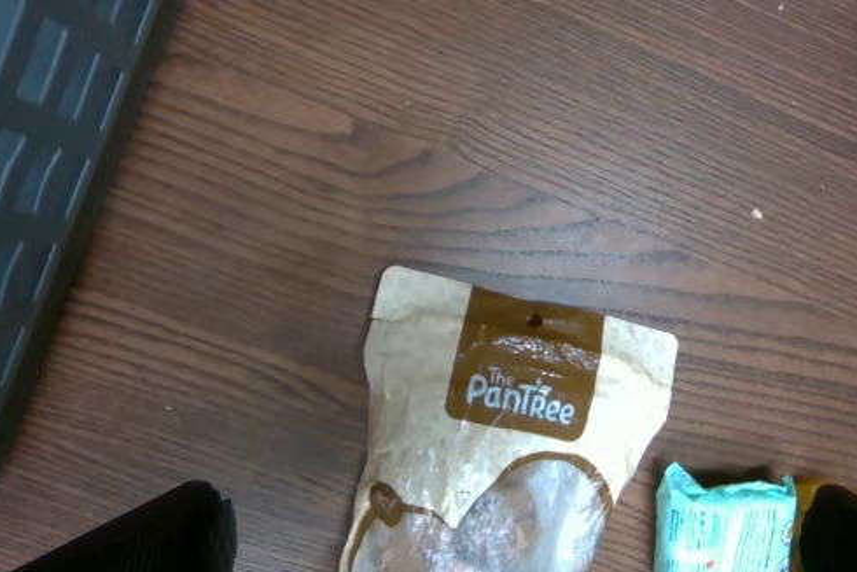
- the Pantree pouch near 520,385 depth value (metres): 0.270
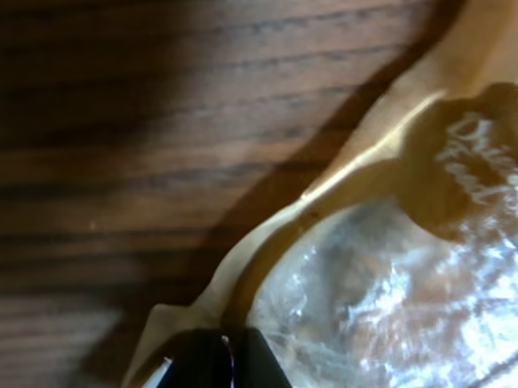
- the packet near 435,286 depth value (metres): 0.095
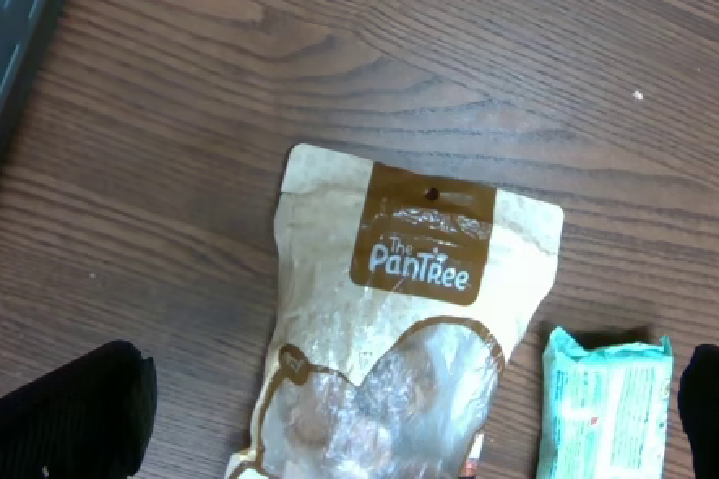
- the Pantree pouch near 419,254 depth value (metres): 0.270
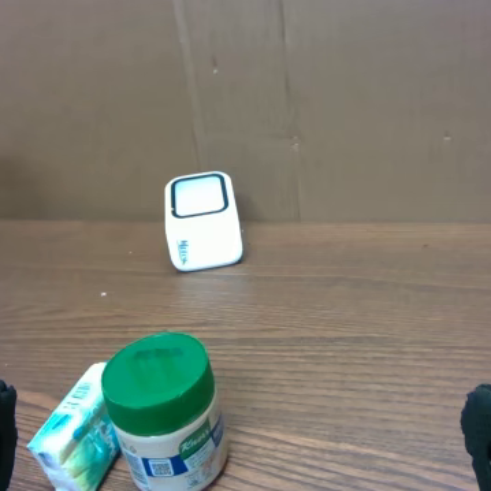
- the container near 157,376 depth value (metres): 0.260
